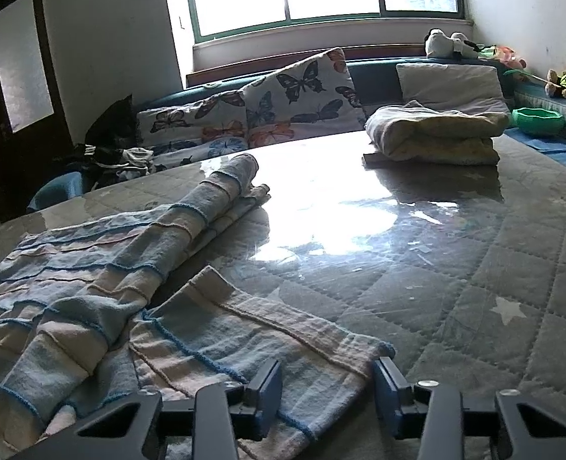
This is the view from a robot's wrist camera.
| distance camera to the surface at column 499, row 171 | 0.4 metres |
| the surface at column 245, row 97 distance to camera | 1.8 metres |
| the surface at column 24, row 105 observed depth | 2.2 metres |
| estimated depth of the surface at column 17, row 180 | 2.3 metres |
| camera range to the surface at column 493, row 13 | 2.0 metres |
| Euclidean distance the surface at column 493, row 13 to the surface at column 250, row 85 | 1.8 metres |
